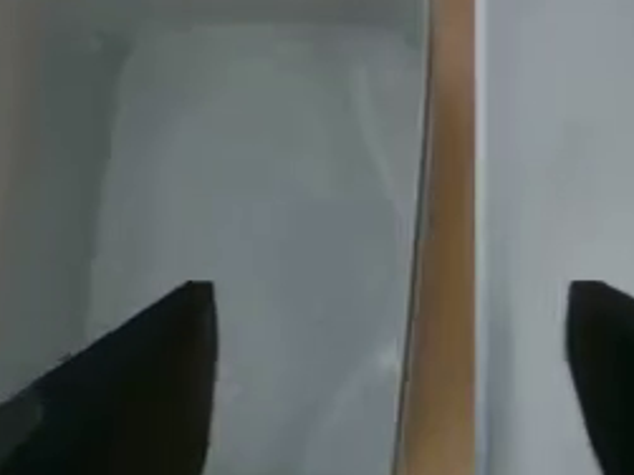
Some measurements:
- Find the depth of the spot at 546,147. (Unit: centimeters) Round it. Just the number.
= 30
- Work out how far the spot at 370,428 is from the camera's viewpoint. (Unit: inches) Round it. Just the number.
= 12
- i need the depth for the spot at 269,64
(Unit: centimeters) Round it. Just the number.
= 31
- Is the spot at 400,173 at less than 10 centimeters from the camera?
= no
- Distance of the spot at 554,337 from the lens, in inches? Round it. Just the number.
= 12
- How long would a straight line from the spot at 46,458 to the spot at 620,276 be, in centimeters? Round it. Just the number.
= 27
